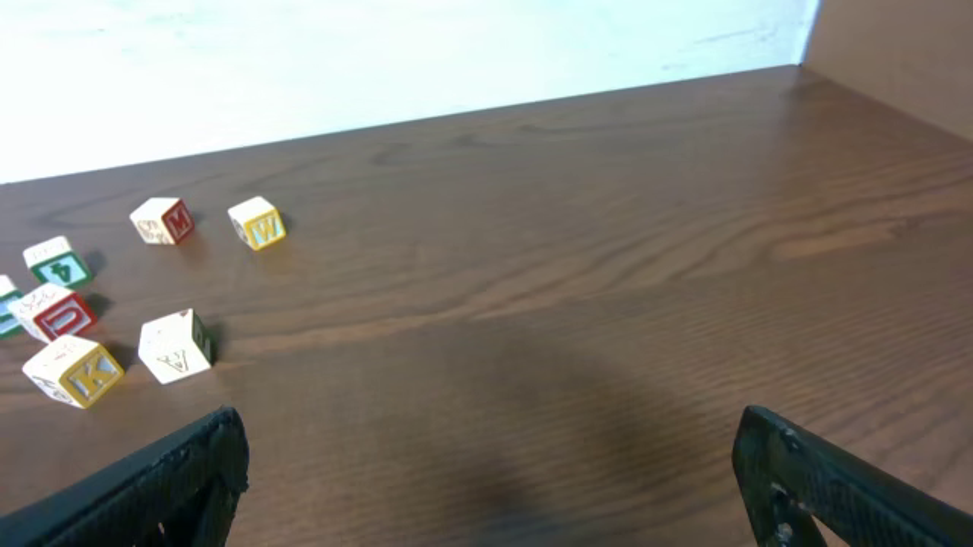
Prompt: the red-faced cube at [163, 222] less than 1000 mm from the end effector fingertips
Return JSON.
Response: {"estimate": true}

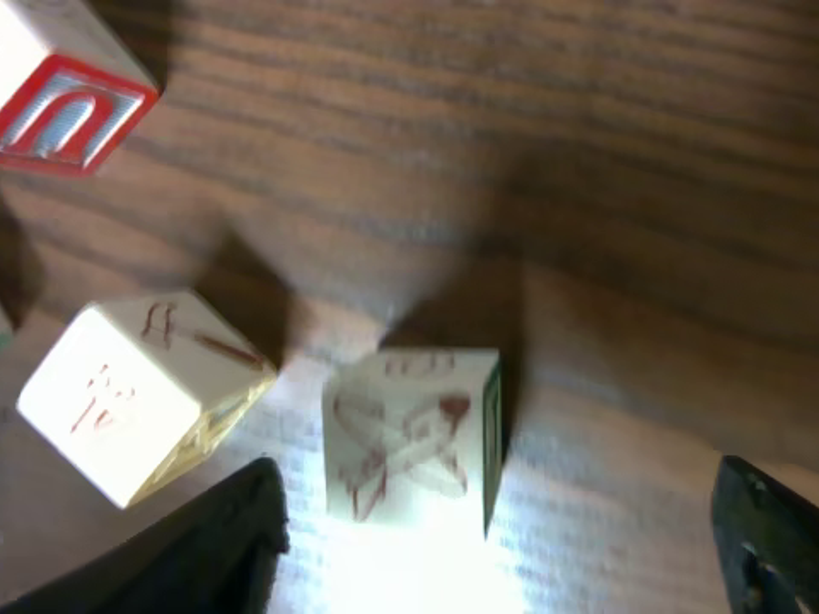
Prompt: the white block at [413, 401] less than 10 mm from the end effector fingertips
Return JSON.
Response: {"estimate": false}

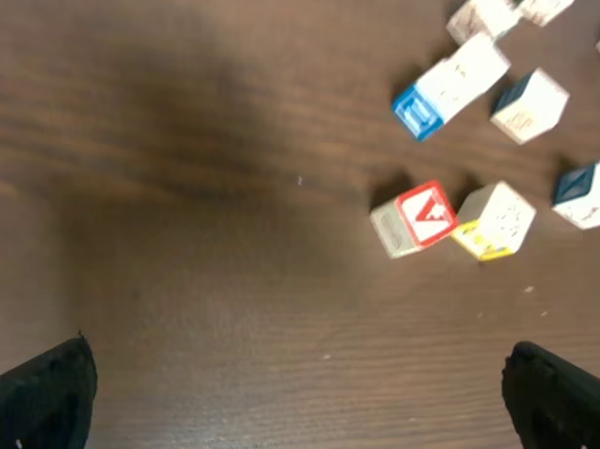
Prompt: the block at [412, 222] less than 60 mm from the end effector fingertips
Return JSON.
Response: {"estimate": false}

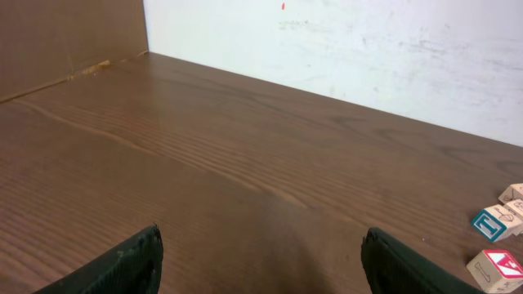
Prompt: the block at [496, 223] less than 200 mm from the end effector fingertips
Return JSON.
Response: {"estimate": false}

